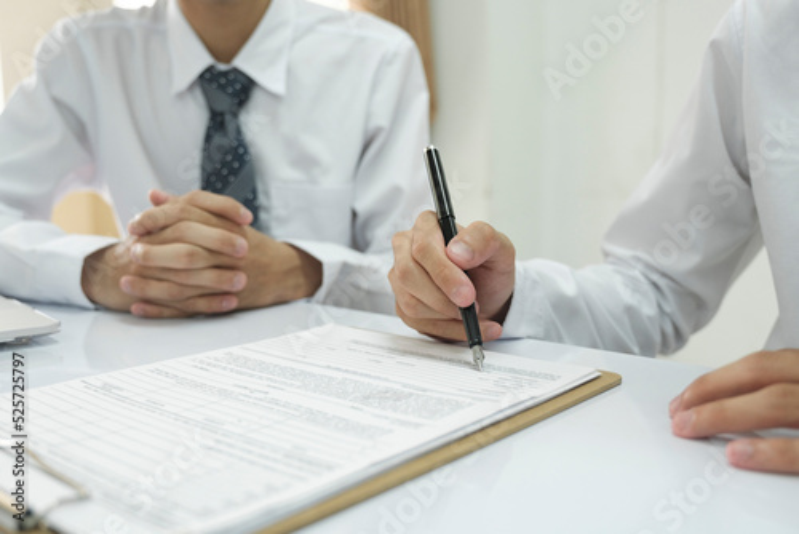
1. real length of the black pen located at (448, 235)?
Around 13.3 cm.
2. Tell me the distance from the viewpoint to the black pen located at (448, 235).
Around 62.7 cm.
